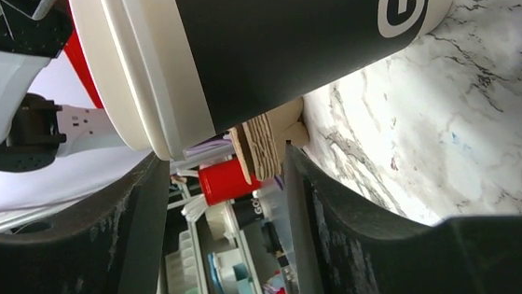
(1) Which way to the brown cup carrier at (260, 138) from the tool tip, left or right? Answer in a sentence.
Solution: For alignment with the brown cup carrier at (260, 138), the direction of travel is right.
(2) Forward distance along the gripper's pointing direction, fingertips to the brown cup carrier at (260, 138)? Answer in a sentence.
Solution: Along the gripper's pointing direction, the brown cup carrier at (260, 138) lies ahead of the fingertips by 4.2 inches.
